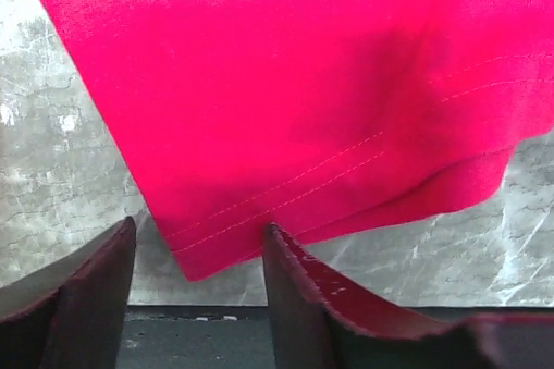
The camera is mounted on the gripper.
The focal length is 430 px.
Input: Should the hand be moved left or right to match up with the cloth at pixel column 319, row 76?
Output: Right for the cloth at pixel column 319, row 76.
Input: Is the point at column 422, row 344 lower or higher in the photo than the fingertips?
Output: The point at column 422, row 344 is lower in the photo.
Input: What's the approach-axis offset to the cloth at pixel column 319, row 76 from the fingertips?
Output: 2.6 cm along the approach axis.
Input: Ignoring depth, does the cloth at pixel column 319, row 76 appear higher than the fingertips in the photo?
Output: Yes.
